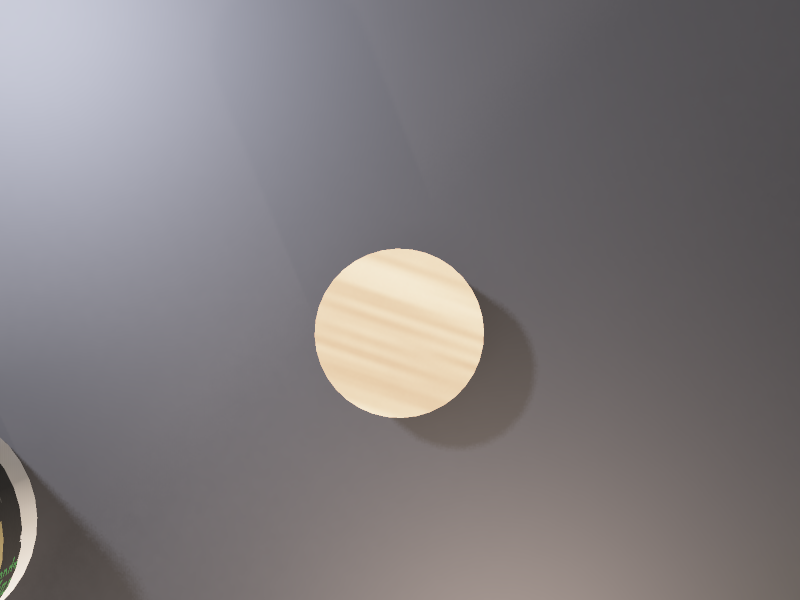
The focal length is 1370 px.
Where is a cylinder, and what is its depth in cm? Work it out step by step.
Location: (399, 333)
Opposite edges: (315, 333), (483, 333)
Apparent size = 483 - 315 = 168 px
Real size ~ 3.9 cm
Distance = focal length * real size / apparent size = 1370 * 3.9 / 168 = 31.8 cm
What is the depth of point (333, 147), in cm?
36.1
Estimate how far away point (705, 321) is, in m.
0.361
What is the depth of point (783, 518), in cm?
36.2
